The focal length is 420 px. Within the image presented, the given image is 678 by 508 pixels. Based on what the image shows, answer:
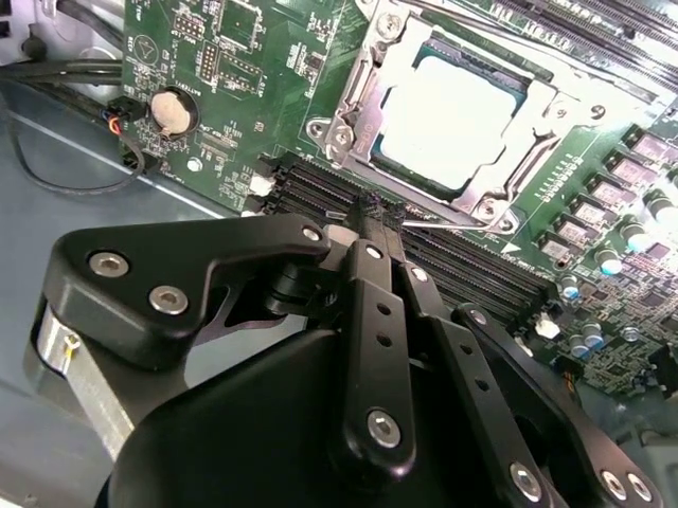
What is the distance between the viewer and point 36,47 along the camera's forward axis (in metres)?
0.215

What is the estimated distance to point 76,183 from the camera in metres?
0.201

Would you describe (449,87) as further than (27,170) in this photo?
No

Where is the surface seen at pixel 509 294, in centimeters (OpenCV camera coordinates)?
(8.3, 2.1, 20.3)

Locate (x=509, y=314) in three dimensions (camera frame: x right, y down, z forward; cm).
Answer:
(8.6, 3.1, 20.9)

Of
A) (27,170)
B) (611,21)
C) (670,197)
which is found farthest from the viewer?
(27,170)

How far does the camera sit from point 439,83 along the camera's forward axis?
0.154 metres

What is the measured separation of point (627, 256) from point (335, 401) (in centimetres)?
16.9

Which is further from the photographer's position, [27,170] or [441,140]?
[27,170]

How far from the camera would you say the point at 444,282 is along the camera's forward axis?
0.211 meters

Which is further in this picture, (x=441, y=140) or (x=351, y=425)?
(x=441, y=140)

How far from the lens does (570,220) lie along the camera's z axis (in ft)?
0.564

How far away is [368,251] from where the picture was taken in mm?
119

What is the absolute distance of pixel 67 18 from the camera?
206mm

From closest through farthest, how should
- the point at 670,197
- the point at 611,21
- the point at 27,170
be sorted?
the point at 611,21 < the point at 670,197 < the point at 27,170

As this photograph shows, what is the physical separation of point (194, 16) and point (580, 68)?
15.0 cm

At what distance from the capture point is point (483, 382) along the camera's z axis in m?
0.084

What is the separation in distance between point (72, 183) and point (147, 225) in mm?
147

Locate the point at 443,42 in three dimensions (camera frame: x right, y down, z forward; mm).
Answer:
(38, -74, 148)

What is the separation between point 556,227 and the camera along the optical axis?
0.176 meters

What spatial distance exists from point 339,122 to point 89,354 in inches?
5.33

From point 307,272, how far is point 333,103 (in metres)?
0.097

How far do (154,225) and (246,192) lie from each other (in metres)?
0.132
